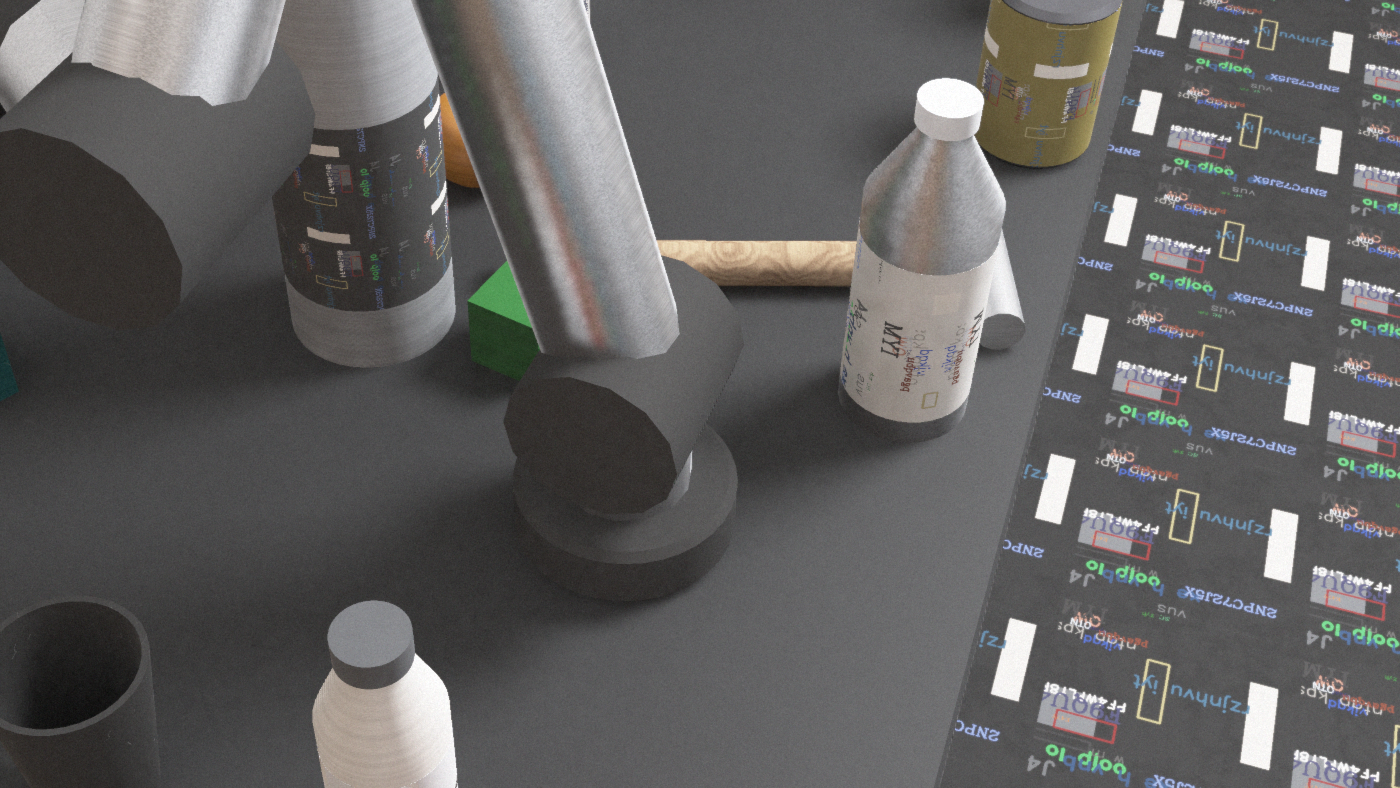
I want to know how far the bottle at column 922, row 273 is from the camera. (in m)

The depth is 0.869 m.

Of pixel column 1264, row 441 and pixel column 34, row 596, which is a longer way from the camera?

Pixel column 1264, row 441, by depth.

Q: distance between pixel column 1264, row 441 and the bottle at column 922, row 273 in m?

They're about 1.340 m apart.

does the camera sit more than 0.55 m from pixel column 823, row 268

yes

